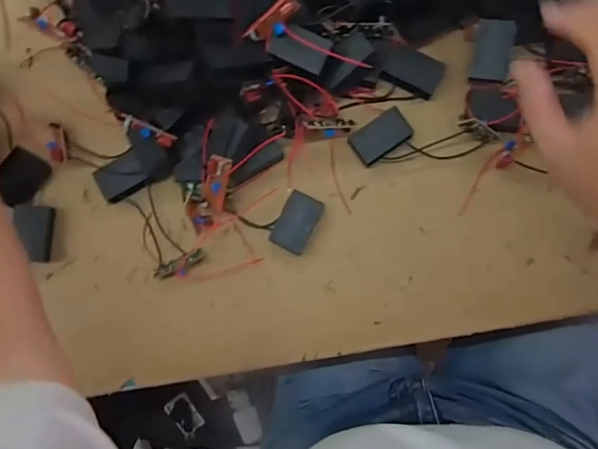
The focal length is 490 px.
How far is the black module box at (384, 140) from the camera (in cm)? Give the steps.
Opposite edges: (355, 153), (406, 119)
Actual size ≈ 5.1 cm
Size in pixels = √((406 - 355)² + (153 - 119)²) = 61 px
Distance = focal length × actual size / size in pixels = 490 × 5.1 / 61 = 41.0 cm
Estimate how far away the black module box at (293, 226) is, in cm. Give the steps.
Opposite edges: (310, 196), (282, 248)
Actual size ≈ 4.9 cm
Size in pixels = √((310 - 282)² + (248 - 196)²) = 59 px
Distance = focal length × actual size / size in pixels = 490 × 4.9 / 59 = 40.7 cm
